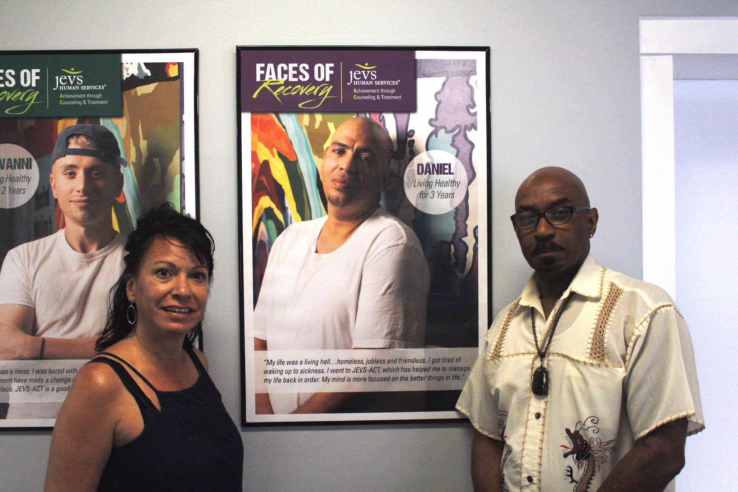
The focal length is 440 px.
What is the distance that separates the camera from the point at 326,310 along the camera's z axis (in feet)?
5.17

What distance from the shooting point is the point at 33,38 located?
5.23 feet

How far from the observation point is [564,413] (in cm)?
115

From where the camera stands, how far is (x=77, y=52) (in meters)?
1.58

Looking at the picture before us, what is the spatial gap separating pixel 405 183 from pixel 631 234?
0.86 m

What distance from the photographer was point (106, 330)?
1.28 metres

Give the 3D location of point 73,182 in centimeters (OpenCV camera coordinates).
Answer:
(-106, -23, 157)

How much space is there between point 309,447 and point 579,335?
101cm

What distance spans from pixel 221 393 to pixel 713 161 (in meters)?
2.26

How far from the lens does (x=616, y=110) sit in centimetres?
163

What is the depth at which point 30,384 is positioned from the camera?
60.9 inches

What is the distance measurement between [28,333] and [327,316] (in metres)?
1.06

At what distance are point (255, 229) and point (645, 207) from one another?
1.46 meters

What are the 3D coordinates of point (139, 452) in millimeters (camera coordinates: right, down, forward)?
(-555, 499, 1056)

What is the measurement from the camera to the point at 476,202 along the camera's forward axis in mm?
1605

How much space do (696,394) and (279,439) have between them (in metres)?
1.28

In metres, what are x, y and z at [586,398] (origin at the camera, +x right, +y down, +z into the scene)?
(0.56, 0.39, 1.13)

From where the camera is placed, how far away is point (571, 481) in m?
1.12
